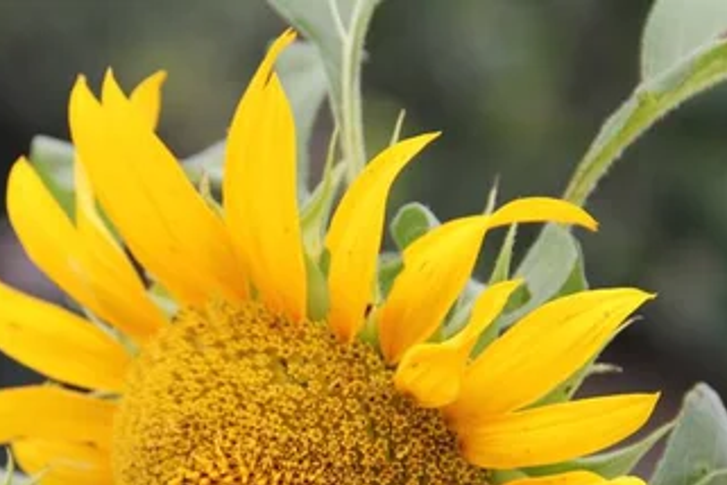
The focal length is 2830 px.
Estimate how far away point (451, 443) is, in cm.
59.6
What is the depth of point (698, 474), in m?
0.597
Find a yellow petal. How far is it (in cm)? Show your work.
Pixel: (266, 191)
Edge pixels: (272, 44), (277, 313)
Apparent size = √((277 − 272)² + (313 − 44)²) = 269 px
Physical size ≈ 5.7 cm
Distance = focal length × physical size / apparent size = 2830 × 5.7 / 269 = 60.0 cm
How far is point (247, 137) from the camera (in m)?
0.589
